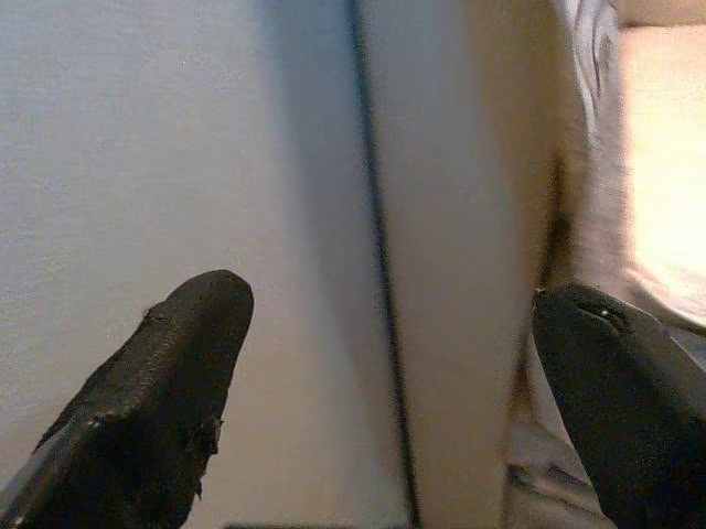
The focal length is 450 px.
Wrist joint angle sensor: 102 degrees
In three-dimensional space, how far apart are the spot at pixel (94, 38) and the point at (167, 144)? 0.054 meters
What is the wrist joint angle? 102 degrees
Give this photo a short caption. Gripper close to a pale panel
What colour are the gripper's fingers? The gripper's fingers are black.
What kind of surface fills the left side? A smooth, pale, flat surface
